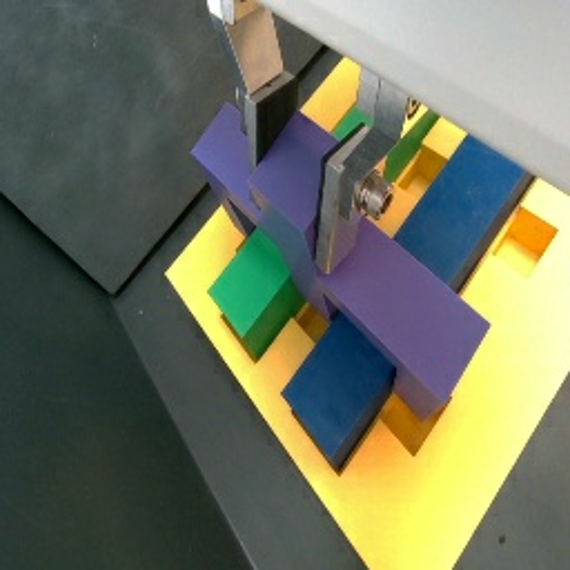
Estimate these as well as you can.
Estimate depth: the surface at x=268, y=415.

21.2 cm, roughly.

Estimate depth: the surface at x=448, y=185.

20.3 cm, roughly.

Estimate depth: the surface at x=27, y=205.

31.6 cm, roughly.

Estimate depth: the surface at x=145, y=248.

35.0 cm, roughly.

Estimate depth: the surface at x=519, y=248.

23.2 cm, roughly.

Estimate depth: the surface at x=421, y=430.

22.1 cm, roughly.

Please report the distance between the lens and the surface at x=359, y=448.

Its depth is about 19.2 cm.

